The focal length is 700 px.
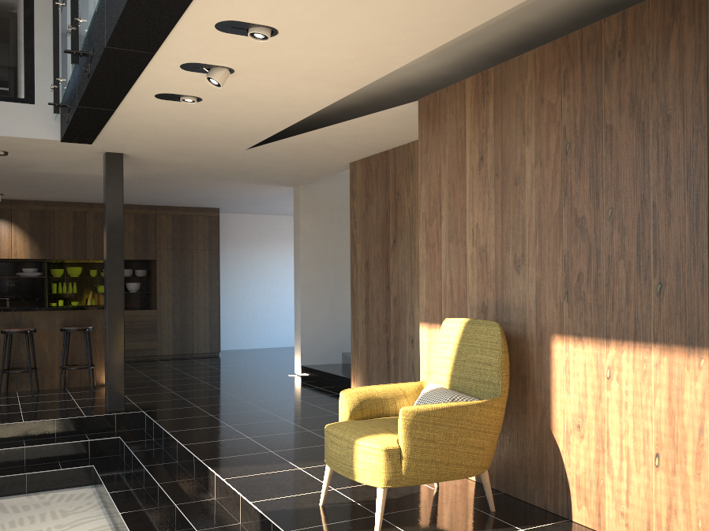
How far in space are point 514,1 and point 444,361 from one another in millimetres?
2118

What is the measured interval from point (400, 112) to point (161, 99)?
1864 millimetres

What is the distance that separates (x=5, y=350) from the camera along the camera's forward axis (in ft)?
27.0

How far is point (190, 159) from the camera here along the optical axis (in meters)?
7.75

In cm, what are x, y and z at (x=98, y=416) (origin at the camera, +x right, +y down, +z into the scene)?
(-258, 152, 699)

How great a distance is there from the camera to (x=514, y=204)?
4.30 metres

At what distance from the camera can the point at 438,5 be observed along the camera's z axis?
3.50m

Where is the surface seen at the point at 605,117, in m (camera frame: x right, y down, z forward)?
(1.30, -0.77, 3.67)

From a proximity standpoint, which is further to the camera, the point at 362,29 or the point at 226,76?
the point at 226,76

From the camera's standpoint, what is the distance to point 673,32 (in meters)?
3.31

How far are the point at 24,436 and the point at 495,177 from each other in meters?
5.14

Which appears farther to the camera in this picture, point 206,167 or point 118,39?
point 206,167

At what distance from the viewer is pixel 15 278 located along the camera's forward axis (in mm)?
11923

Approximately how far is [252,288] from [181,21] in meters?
10.5

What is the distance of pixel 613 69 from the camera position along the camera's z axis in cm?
363

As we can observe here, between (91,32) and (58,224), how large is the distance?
25.4ft

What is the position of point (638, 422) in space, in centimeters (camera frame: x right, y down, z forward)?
(140, 78, 346)

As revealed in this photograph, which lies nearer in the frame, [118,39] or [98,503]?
[118,39]

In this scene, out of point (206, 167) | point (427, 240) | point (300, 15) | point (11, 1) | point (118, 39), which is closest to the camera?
point (300, 15)

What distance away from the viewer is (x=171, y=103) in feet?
17.5

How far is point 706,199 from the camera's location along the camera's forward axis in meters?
3.15

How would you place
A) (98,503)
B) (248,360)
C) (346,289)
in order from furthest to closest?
(248,360), (346,289), (98,503)

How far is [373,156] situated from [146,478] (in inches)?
156
